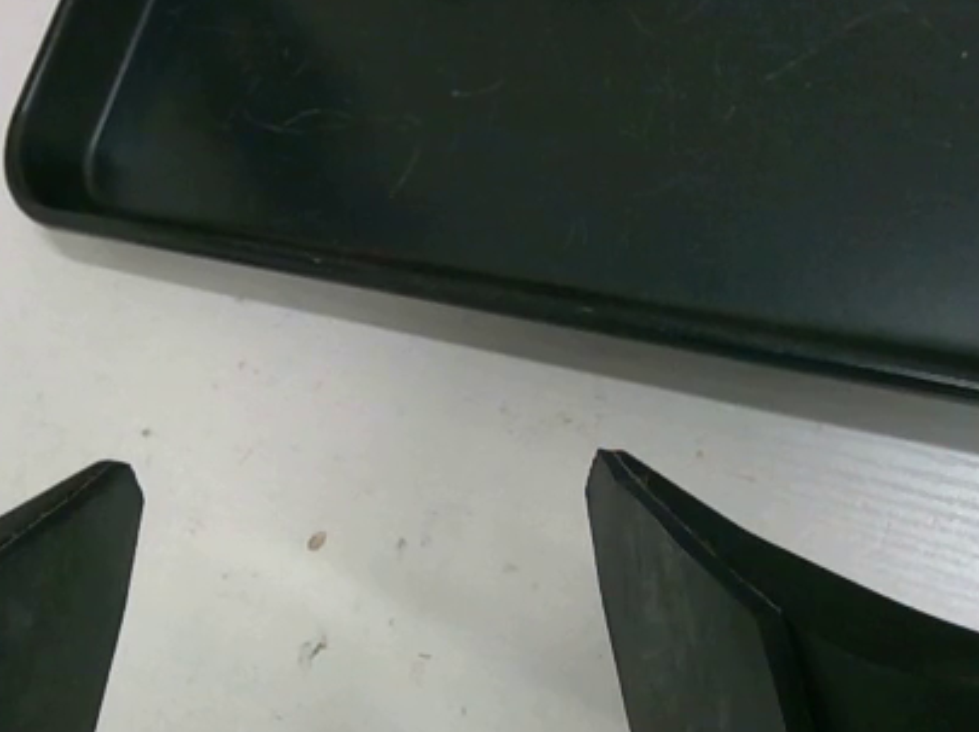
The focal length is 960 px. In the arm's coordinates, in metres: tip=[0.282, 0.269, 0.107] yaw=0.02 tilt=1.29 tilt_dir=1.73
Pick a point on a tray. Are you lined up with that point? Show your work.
Tray: at (752, 61)
Spot straight below the gripper: (545, 561)
Error right in the picture ≈ 0.065 m
Error up in the picture ≈ 0.115 m
Picture right, in the arm's axes = (cos(yaw), sin(yaw)) = (cos(0.02), sin(0.02)) = (1.000, 0.020)
Picture up, in the arm's axes = (-sin(yaw), cos(yaw)) = (-0.020, 1.000)
Move = error right · picture right + error up · picture up = 0.065 · (1.000, 0.020) + 0.115 · (-0.020, 1.000) = (0.063, 0.116) m
New position = tip + move = (0.282, 0.269) + (0.063, 0.116) = (0.345, 0.385) m
Distance to move = √(0.063² + 0.116²) = 0.132 m
Lined up (within 0.02 m)? 0.132 ≥ 0.02, so no
